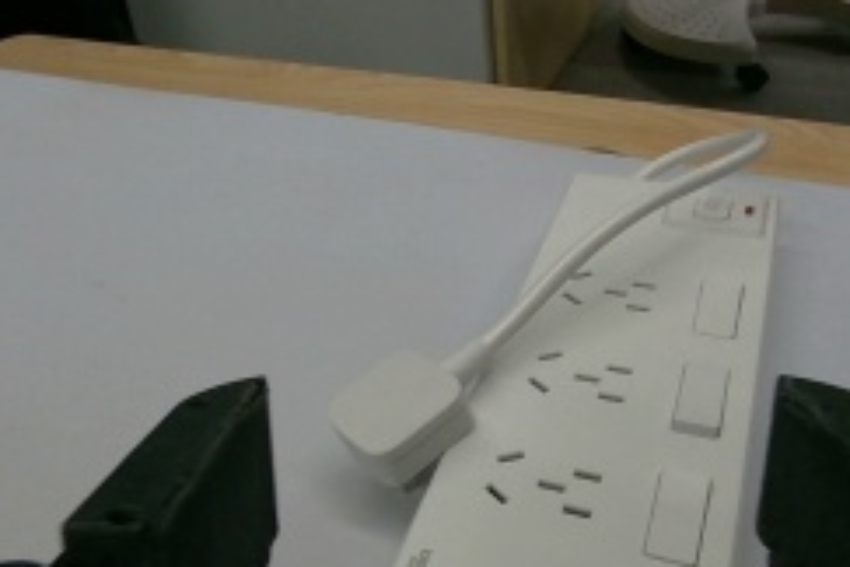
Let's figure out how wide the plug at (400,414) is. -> 3.7 centimeters
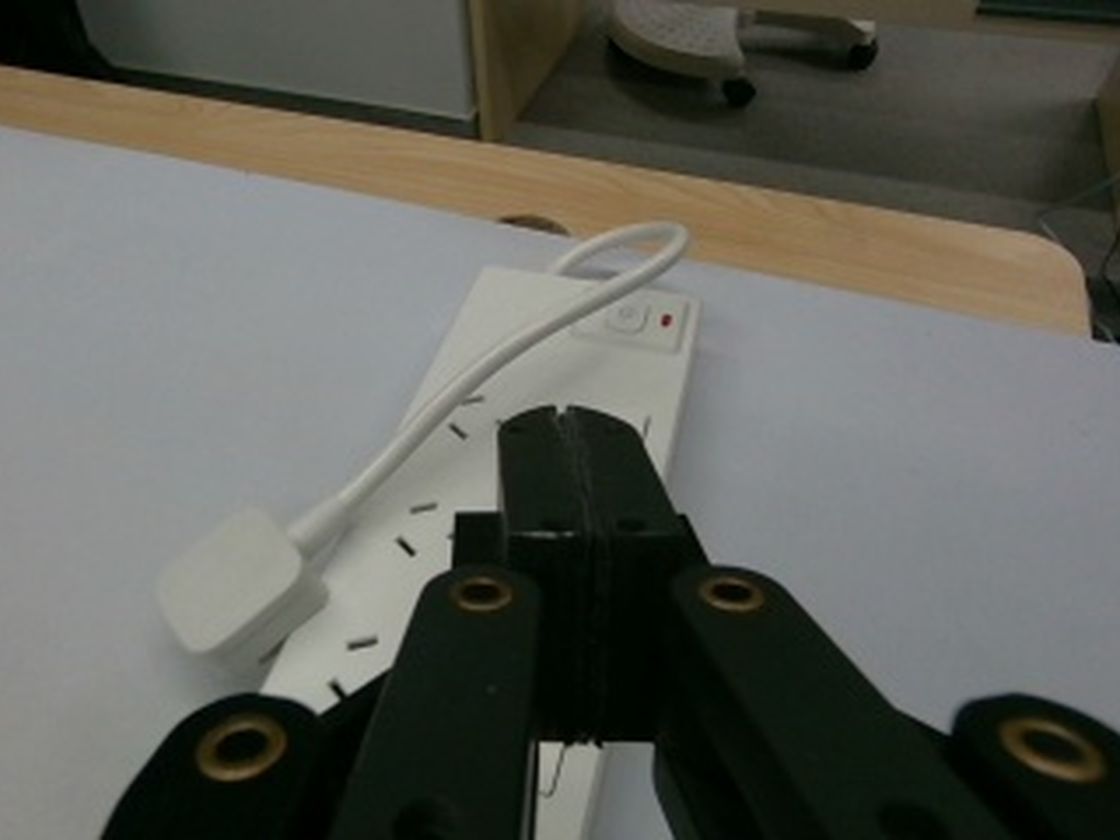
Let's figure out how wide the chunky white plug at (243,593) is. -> 3.6 centimeters
